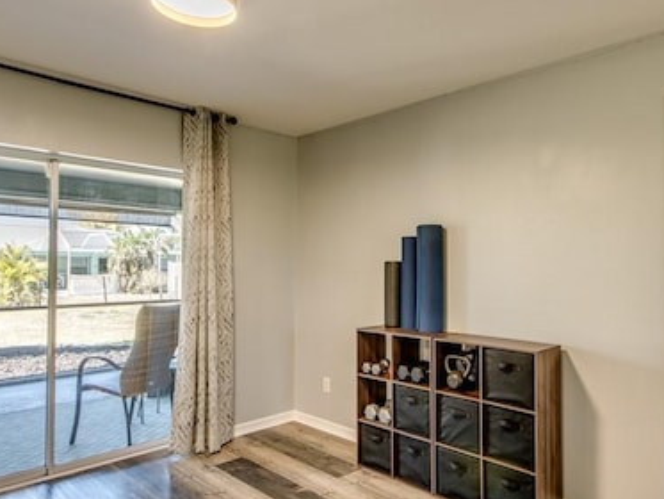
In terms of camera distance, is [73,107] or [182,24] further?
[73,107]

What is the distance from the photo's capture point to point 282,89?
3395mm

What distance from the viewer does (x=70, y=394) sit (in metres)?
3.48

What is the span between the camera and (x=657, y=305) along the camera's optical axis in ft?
8.32

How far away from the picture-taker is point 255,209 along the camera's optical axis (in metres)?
4.29

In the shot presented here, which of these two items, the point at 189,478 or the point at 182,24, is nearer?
the point at 182,24

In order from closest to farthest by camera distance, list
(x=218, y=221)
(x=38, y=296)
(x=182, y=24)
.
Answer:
(x=182, y=24) < (x=38, y=296) < (x=218, y=221)

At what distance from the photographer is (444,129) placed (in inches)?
137

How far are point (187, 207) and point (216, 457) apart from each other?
178 cm

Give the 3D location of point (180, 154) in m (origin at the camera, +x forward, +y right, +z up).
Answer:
(3.83, -1.11, 0.70)

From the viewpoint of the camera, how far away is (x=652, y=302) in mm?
2553

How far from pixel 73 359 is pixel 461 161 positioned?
2.87m

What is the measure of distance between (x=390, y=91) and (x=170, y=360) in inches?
97.6

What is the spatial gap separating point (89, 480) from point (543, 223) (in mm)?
3182

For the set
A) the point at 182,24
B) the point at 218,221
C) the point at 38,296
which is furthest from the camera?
the point at 218,221

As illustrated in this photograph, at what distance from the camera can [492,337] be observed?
3.15 m

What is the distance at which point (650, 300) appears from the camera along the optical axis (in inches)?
101

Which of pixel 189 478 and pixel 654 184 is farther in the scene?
pixel 189 478

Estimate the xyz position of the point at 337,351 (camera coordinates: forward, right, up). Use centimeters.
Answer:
(421, 4, -82)

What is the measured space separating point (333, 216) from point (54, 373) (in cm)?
227

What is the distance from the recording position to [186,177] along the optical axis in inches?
150

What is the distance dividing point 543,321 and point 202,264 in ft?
7.59

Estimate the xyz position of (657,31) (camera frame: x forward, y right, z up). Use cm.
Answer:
(251, 158, 106)
